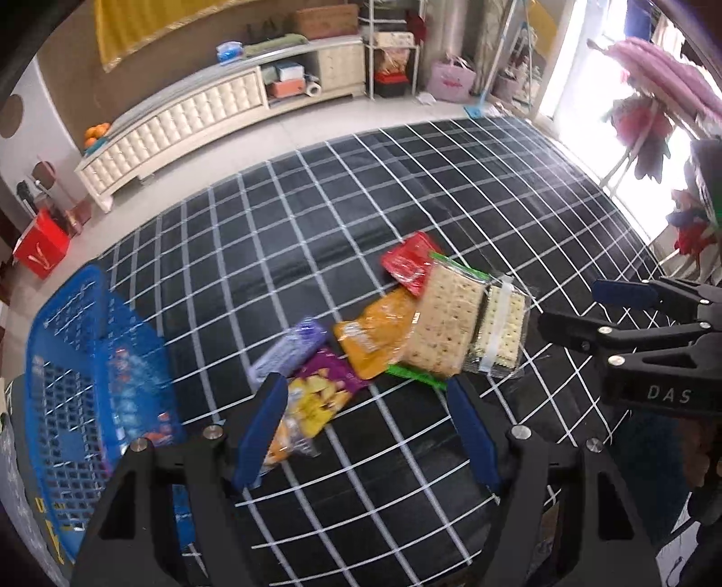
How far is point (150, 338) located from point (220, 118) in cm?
140.6

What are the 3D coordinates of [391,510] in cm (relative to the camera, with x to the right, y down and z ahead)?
(2.2, 17.4, 18.4)

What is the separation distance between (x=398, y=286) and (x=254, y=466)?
22.8cm

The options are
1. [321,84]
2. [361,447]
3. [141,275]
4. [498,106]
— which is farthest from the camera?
[498,106]

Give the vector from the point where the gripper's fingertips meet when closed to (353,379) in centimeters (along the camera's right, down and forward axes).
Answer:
(-1.0, 3.0, 10.0)

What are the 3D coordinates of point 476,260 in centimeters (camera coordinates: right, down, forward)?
(12.5, -4.8, 29.1)

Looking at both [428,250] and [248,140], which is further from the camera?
[248,140]

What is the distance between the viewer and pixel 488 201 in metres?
0.334

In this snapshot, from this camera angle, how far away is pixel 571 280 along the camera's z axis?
0.279m

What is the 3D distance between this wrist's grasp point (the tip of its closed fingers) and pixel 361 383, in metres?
0.106

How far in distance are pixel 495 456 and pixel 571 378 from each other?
0.809 feet

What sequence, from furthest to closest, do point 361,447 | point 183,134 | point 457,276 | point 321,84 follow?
point 321,84 > point 183,134 > point 457,276 > point 361,447

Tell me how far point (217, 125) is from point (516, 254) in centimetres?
150.7

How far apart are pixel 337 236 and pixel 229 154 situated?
1216 mm

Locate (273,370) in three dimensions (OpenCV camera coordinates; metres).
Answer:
(-0.079, 0.057, 0.222)

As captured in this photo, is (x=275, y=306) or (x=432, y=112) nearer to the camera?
(x=275, y=306)

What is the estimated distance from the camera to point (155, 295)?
0.278 meters

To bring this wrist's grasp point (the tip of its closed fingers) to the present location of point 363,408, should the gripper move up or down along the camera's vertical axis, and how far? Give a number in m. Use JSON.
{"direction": "down", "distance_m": 0.056}

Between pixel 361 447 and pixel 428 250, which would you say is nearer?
pixel 361 447

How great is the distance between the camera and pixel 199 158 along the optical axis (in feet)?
3.665

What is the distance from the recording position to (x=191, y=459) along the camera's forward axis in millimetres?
57

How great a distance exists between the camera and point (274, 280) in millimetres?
283

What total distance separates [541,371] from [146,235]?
55.9cm

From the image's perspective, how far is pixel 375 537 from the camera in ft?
0.566

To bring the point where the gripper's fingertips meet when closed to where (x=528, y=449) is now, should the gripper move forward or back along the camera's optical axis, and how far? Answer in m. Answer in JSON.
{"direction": "back", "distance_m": 0.069}

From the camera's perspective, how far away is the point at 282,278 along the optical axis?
0.283m

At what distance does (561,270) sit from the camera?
28.6 cm
